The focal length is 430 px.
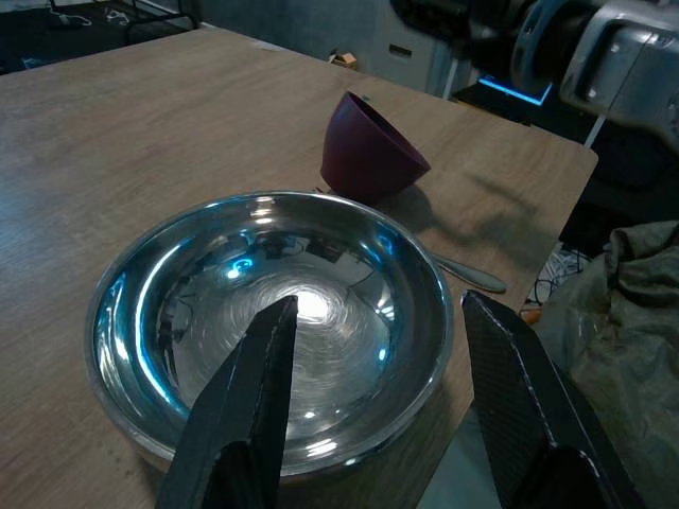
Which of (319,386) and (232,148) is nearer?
(319,386)

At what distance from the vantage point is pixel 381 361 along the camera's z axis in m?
0.231

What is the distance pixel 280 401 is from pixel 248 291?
179mm

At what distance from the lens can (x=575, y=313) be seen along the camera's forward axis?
30.18 inches

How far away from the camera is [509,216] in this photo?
40.2 cm

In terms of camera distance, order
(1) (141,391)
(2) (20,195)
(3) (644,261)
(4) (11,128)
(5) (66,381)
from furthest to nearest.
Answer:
(3) (644,261)
(4) (11,128)
(2) (20,195)
(5) (66,381)
(1) (141,391)

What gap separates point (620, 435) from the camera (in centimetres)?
67.7

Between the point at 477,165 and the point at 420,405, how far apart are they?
1.170ft

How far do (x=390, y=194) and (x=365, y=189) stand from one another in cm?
2.8

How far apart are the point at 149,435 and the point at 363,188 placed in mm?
260

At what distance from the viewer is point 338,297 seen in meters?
0.265

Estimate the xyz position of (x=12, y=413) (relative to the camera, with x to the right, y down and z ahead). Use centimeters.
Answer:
(-17.3, 8.5, 22.1)

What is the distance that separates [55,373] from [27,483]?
0.059 m

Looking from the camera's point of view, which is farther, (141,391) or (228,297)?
(228,297)

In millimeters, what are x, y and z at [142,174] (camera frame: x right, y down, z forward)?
(-192, -72, 405)

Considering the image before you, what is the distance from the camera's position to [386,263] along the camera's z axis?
0.262 m

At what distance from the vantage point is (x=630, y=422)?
66.8cm

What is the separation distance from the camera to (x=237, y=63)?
650 millimetres

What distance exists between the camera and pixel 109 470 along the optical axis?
0.205 m

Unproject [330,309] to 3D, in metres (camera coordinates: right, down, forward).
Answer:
(-0.009, 0.035, 0.258)

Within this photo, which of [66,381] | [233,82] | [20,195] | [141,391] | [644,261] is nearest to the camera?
[141,391]

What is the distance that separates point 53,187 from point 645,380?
2.725ft

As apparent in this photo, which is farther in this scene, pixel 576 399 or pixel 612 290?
pixel 612 290
